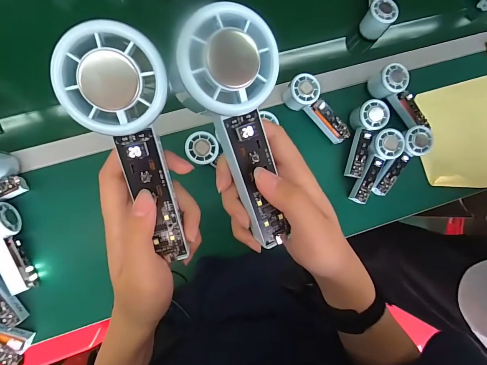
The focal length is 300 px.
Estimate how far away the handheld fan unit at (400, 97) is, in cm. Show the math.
Opposite edges: (385, 66), (409, 128)
True size ≈ 13.5 cm
Size in the image = sqrt((409 - 385)^2 + (128 - 66)^2) = 66 px
Depth = focal length * true size / size in the image = 300 * 13.5 / 66 = 61.4 cm
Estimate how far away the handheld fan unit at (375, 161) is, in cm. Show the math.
Opposite edges: (398, 130), (349, 199)
True size ≈ 16.5 cm
Size in the image = sqrt((398 - 349)^2 + (199 - 130)^2) = 85 px
Depth = focal length * true size / size in the image = 300 * 16.5 / 85 = 58.2 cm
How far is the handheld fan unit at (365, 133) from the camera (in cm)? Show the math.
Opposite edges: (381, 100), (343, 174)
True size ≈ 16.7 cm
Size in the image = sqrt((381 - 343)^2 + (174 - 100)^2) = 83 px
Depth = focal length * true size / size in the image = 300 * 16.7 / 83 = 60.4 cm
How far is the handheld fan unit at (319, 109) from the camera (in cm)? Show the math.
Opposite edges: (295, 76), (339, 143)
True size ≈ 15.8 cm
Size in the image = sqrt((339 - 295)^2 + (143 - 76)^2) = 80 px
Depth = focal length * true size / size in the image = 300 * 15.8 / 80 = 59.2 cm
